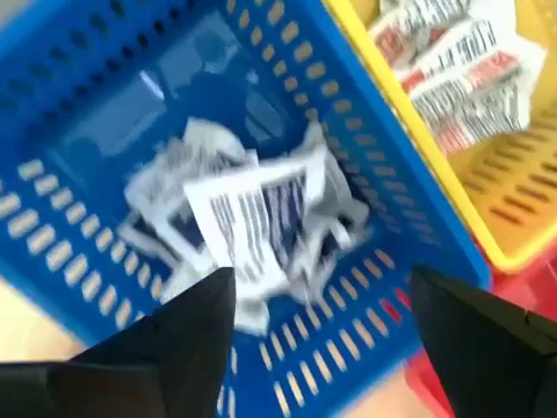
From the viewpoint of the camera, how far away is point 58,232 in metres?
0.124

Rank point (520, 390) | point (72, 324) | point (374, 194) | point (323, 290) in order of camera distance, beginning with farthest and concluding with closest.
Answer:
point (323, 290)
point (374, 194)
point (72, 324)
point (520, 390)

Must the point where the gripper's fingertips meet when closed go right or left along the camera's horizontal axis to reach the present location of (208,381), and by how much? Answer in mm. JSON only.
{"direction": "left", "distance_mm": 27}

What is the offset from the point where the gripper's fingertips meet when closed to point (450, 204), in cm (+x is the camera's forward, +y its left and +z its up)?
(0.9, -4.3, 2.1)

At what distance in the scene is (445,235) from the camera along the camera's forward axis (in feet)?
0.417

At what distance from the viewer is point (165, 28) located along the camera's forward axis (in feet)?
0.436

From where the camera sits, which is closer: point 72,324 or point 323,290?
point 72,324

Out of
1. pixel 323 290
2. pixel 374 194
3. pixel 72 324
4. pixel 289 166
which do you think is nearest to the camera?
pixel 72 324

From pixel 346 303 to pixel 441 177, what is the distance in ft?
0.235

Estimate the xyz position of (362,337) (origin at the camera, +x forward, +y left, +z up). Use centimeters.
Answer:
(14.4, -3.3, -5.0)

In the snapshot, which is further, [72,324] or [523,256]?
[523,256]

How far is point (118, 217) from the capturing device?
151mm

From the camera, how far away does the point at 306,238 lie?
13.4 centimetres

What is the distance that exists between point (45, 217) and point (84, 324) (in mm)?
39

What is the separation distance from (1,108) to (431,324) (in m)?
0.129

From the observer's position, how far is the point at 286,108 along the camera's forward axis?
0.153 meters

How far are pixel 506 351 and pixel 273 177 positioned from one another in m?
0.083

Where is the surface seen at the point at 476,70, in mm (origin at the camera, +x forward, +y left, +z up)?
(146, -78, 55)

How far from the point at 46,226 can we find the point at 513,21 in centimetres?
18.4

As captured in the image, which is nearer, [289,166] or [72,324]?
[72,324]

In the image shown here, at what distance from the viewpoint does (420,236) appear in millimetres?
145

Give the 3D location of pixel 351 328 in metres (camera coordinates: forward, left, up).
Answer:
(0.150, -0.029, -0.048)

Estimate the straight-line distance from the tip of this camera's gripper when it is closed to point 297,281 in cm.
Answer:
4.1

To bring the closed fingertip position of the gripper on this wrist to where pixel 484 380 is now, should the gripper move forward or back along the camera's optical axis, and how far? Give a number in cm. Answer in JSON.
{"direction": "back", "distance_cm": 3.8}

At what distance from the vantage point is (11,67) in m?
0.095

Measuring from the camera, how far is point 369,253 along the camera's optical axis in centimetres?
17.3

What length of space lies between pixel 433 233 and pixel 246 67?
3.71 inches
